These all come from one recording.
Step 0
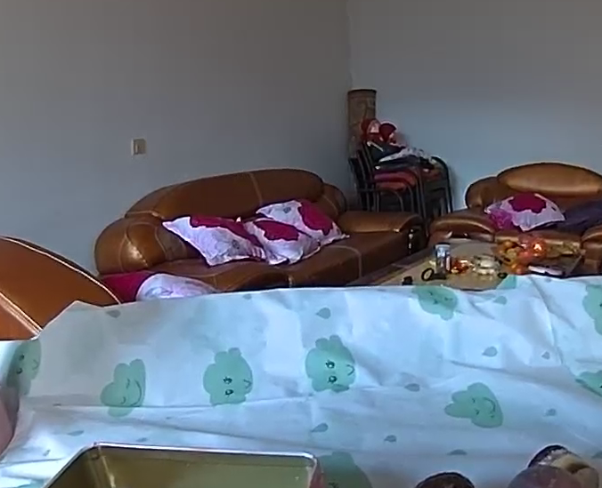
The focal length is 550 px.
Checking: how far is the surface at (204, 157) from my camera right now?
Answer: 3.5 m.
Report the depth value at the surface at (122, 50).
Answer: 2.9 m.
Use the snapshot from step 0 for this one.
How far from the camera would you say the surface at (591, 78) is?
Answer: 3.9 m.
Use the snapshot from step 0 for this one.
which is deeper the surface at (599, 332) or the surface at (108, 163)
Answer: The surface at (108, 163).
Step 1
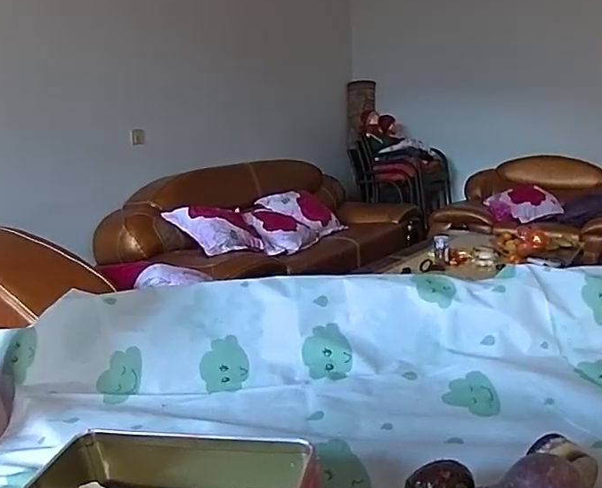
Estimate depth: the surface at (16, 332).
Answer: 0.5 m.
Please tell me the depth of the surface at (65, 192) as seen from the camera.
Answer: 2.6 m.
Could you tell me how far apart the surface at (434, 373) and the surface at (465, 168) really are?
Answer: 4.4 m.
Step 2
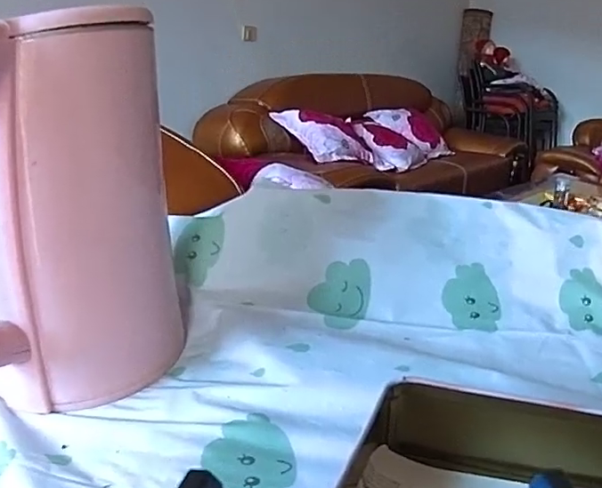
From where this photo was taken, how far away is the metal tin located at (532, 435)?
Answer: 0.2 m.
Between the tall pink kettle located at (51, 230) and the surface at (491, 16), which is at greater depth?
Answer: The surface at (491, 16).
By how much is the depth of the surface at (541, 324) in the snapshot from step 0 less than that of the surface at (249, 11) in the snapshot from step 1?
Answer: 3.3 m.
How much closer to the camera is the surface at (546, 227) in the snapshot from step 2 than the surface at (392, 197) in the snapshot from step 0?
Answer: 3.9 m.
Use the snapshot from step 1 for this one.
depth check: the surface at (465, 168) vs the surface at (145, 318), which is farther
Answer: The surface at (465, 168).
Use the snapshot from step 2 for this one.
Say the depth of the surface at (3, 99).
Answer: 0.2 m.
